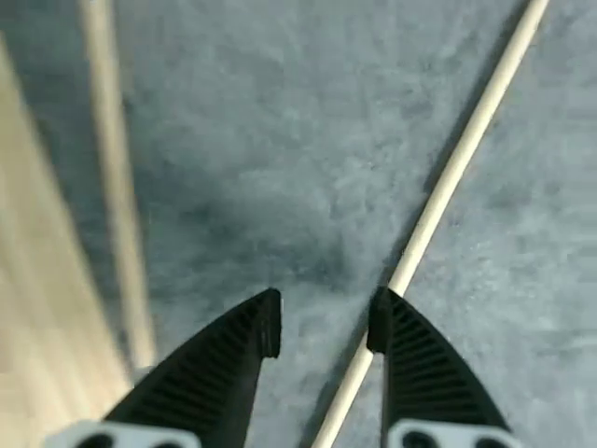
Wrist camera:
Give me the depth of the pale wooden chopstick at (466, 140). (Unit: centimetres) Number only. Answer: 13.6
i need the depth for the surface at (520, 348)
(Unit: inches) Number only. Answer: 5.7
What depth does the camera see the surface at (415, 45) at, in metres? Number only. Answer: 0.134
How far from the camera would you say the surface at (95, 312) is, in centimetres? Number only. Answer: 13.4
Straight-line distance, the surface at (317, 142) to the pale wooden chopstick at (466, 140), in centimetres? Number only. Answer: 4.8
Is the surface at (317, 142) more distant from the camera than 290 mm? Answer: No.
